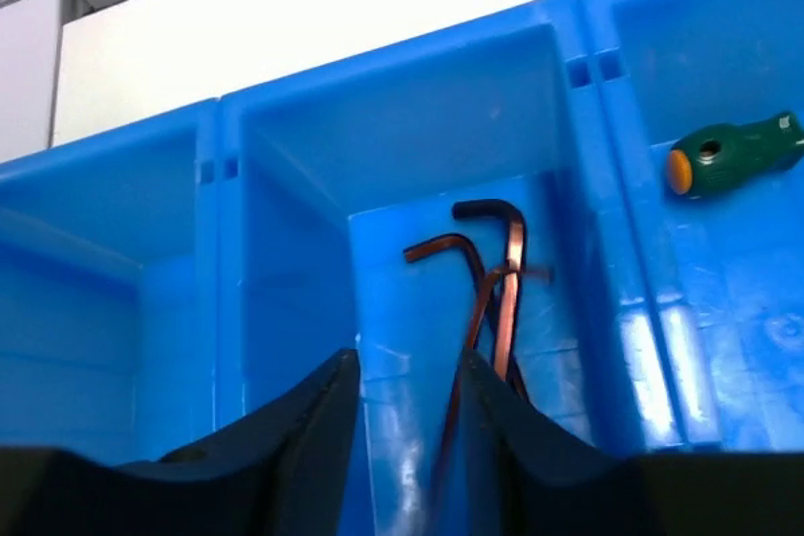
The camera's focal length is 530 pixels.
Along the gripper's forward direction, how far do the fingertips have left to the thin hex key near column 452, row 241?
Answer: 128 mm
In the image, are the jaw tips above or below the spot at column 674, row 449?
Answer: above
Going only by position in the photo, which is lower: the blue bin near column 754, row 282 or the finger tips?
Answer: the finger tips
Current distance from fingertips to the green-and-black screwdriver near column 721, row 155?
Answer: 188 mm
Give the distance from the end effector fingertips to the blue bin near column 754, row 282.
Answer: 191 mm
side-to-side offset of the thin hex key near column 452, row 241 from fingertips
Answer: right 17 mm
